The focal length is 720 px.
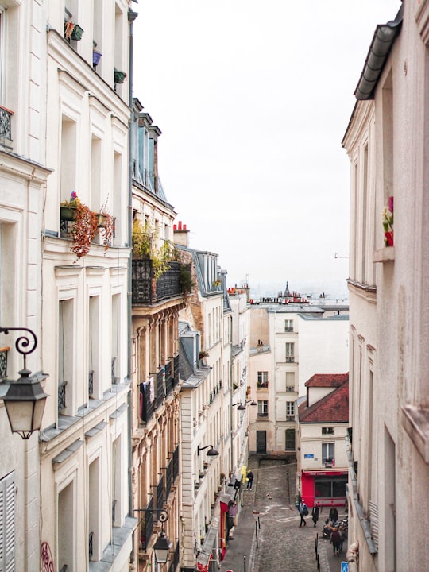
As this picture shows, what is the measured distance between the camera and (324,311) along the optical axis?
66.6 m

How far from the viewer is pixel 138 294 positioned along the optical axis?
53.6 ft

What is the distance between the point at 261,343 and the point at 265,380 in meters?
6.10

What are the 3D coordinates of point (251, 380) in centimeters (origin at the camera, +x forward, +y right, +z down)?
(6041, 311, 799)

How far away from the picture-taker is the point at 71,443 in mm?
11586

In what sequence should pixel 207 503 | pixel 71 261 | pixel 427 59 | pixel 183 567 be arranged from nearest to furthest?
pixel 427 59 → pixel 71 261 → pixel 183 567 → pixel 207 503

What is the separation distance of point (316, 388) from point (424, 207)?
132ft

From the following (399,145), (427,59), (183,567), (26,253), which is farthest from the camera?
(183,567)

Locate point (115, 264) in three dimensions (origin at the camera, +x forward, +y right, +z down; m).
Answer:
(14.36, -1.98, -0.44)

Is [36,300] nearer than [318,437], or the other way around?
[36,300]

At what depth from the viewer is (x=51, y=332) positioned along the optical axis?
410 inches

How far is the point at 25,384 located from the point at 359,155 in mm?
10143

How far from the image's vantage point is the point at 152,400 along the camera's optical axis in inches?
730

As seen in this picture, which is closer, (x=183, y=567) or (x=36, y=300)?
(x=36, y=300)

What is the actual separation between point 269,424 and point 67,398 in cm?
4938

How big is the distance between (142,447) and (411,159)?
1305 centimetres

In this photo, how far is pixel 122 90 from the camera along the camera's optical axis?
15305mm

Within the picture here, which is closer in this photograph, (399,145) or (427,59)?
(427,59)

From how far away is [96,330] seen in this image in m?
13.2

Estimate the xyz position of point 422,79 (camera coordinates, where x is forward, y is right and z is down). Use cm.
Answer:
(609, 176, -176)

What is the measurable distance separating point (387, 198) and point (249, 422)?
52.3 metres

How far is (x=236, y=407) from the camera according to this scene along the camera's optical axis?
47.8 metres

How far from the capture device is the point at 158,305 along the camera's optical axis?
17.3 m
